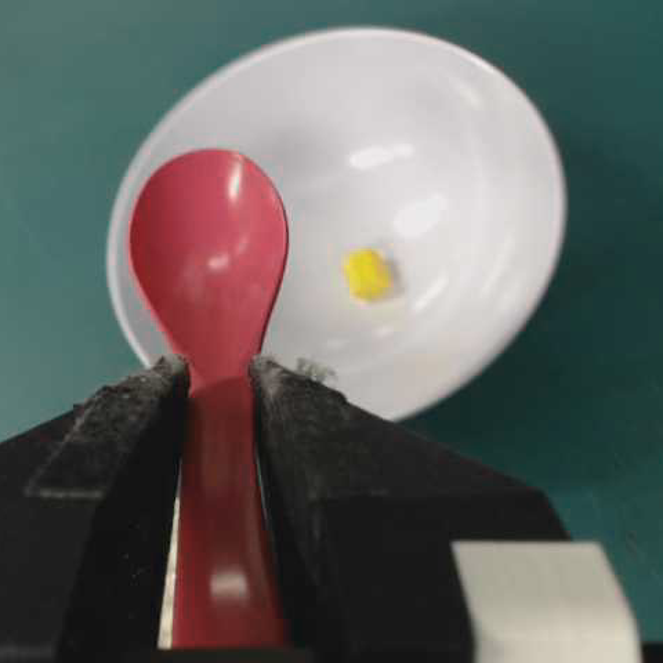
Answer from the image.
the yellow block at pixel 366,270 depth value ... 33.4 cm
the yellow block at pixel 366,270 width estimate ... 1.7 cm
